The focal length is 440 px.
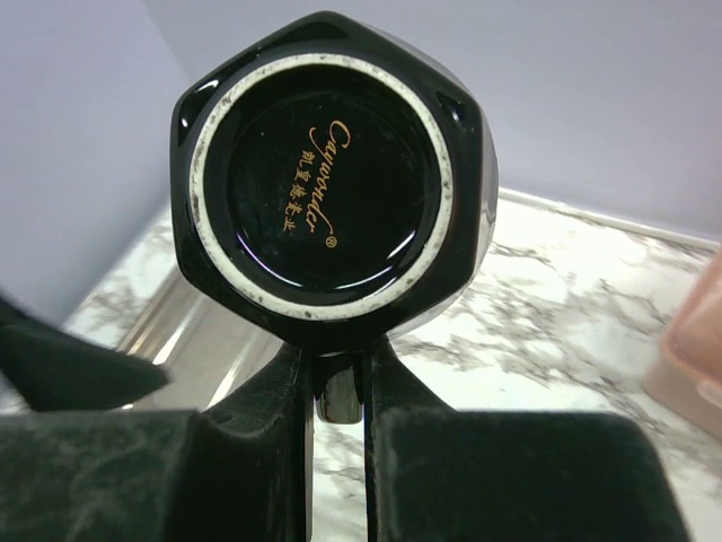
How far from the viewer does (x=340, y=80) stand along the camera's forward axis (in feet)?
0.252

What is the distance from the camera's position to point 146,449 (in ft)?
0.108

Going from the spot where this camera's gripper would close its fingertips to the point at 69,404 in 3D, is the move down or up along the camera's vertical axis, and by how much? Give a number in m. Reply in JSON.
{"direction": "down", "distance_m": 0.049}

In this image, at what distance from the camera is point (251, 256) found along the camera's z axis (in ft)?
0.276

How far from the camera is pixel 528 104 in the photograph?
1.648ft

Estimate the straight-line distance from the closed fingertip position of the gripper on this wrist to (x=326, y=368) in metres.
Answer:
0.038

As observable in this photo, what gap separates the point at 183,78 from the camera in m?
0.743

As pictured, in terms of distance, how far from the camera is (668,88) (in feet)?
1.380

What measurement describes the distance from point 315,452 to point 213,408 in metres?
0.026

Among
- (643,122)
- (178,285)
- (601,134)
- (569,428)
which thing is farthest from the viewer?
(178,285)

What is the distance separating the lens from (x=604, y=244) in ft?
1.784

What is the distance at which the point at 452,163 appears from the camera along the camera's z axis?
79 mm

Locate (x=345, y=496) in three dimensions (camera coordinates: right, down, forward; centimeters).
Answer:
(-1.9, 22.7, 45.1)

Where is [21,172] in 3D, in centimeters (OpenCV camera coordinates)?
(-44.7, -13.3, 57.0)

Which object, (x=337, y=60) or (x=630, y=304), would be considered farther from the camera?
(x=630, y=304)

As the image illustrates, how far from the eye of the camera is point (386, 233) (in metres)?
0.083

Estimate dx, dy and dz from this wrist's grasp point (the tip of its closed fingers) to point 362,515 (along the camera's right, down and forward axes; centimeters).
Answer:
(0.4, 22.1, 28.9)

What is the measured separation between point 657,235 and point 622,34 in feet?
0.824

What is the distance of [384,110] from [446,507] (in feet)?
0.216

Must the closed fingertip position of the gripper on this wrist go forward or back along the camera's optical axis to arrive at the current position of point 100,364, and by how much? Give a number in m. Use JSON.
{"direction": "forward", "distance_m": 0.077}

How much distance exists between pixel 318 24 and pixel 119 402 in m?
0.228

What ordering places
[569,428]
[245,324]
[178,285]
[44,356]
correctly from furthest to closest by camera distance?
1. [178,285]
2. [245,324]
3. [44,356]
4. [569,428]

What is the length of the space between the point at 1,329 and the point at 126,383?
0.064 meters

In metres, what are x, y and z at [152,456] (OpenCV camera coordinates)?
(-0.016, 0.014, 0.033)

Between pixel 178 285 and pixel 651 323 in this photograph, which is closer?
pixel 651 323

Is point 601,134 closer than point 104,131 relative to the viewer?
Yes

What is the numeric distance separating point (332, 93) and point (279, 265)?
0.033 meters
